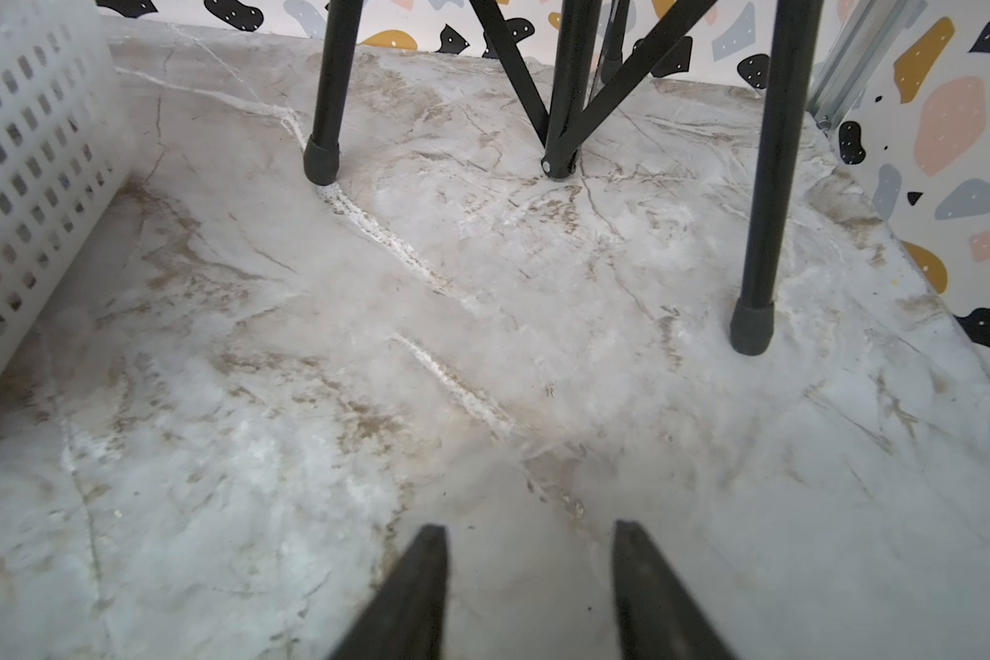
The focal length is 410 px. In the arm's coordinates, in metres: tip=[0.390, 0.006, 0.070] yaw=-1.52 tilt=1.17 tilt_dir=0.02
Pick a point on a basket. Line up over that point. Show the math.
Basket: at (51, 86)
Going straight down, the gripper lands at: (520, 588)
Offset right in the picture ≈ -0.198 m
Offset up in the picture ≈ 0.144 m
Picture right, in the arm's axes = (cos(yaw), sin(yaw)) = (cos(-1.52), sin(-1.52)) = (0.051, -0.999)
Picture up, in the arm's axes = (-sin(yaw), cos(yaw)) = (0.999, 0.051)
Move = offset right × picture right + offset up × picture up = -0.198 × (0.051, -0.999) + 0.144 × (0.999, 0.051) = (0.134, 0.205) m
Goal = tip + move = (0.390, 0.006) + (0.134, 0.205) = (0.524, 0.211) m
Distance to move = √(0.134² + 0.205²) = 0.245 m
Lined up already (within 0.02 m)? 0.245 ≥ 0.02, so no
